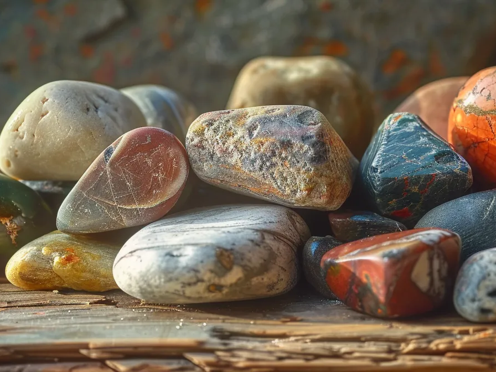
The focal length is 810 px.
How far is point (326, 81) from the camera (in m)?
0.24
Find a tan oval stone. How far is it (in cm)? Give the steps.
Pixel: (273, 156)
Edge pixels: (188, 136), (351, 174)
Apparent size = √((351 - 188)² + (174 - 136)²) = 167 px
Real size ≈ 3.6 cm
Distance = focal length · real size / apparent size = 810 · 3.6 / 167 = 17.5 cm
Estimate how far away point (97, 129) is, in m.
0.19
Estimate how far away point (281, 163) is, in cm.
17.1
